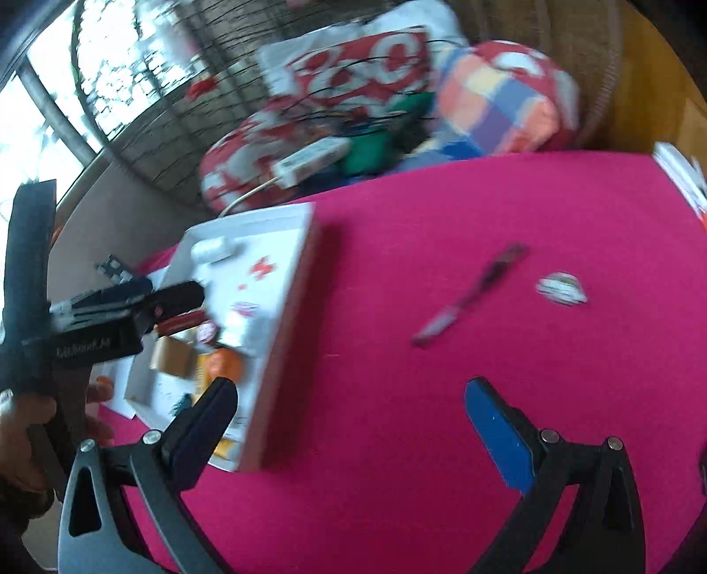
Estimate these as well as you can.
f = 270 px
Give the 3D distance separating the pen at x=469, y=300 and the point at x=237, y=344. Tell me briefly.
It's about 8.8 inches.

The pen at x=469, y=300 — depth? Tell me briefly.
The depth is 9.0 inches.

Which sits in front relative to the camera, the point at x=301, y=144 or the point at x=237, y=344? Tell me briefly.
Should be the point at x=237, y=344.

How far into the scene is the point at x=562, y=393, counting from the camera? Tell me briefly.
6.3 inches, roughly.

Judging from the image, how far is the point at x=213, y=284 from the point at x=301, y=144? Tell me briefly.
Roughly 12.6 inches in a straight line.

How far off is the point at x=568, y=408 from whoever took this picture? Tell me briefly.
6.0 inches from the camera.

